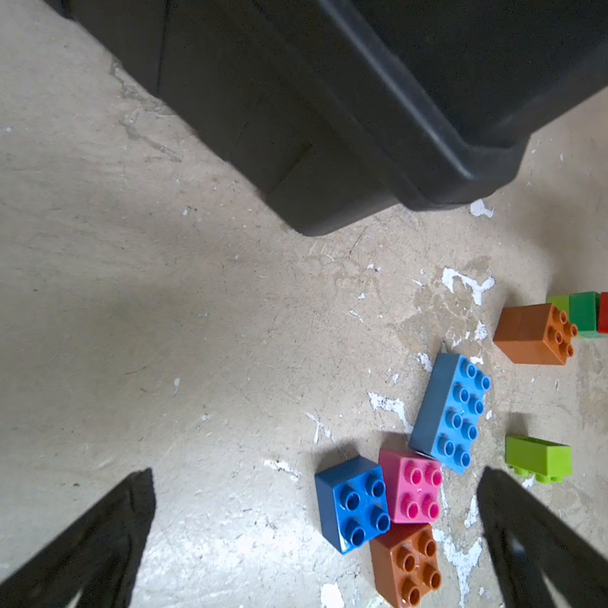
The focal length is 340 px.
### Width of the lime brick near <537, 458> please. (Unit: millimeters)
25 mm

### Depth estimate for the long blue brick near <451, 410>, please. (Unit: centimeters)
21.3 cm

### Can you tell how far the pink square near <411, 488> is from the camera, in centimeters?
19.1 cm

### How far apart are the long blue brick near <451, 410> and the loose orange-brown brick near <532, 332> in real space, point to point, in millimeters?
92 mm

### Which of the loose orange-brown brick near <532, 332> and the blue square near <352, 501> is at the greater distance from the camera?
the loose orange-brown brick

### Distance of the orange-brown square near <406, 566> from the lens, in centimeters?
18.5 cm

